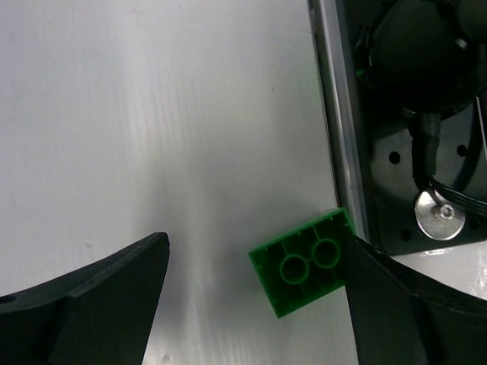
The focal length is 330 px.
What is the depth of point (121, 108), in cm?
15.5
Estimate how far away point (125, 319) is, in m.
0.106
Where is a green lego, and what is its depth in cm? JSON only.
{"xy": [298, 266], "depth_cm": 14.8}
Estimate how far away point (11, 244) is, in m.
0.144
